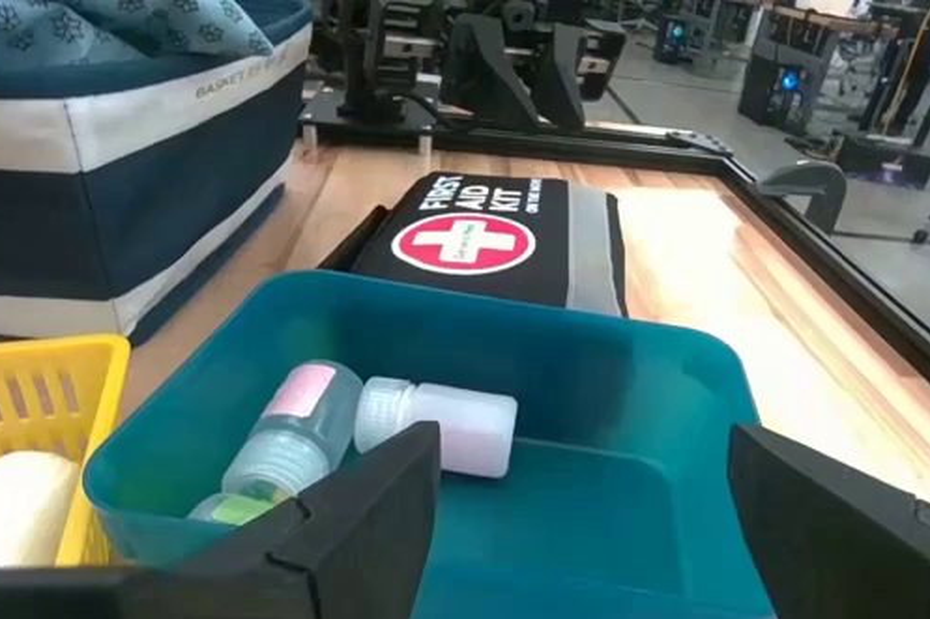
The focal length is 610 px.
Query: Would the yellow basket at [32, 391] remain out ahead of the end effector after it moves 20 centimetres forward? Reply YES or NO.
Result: NO
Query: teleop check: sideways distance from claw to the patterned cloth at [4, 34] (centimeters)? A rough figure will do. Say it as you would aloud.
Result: nineteen centimetres left
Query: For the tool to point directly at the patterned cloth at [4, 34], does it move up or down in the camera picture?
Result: up
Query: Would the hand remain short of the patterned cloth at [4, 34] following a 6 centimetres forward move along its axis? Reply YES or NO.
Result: YES
